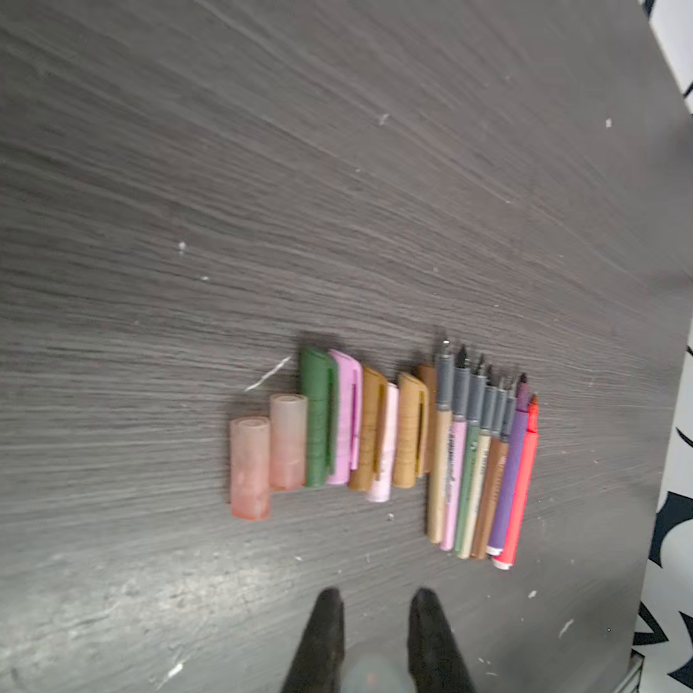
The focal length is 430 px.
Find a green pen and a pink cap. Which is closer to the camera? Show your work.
Green pen: pixel (480, 370), depth ≈ 27.7 cm
Pink cap: pixel (247, 429), depth ≈ 16.9 cm
Compare the depths: 16.9 < 27.7
Closer to the camera: pink cap
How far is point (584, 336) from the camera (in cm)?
39.3
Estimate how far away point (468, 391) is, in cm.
27.5
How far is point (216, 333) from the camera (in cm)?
16.7
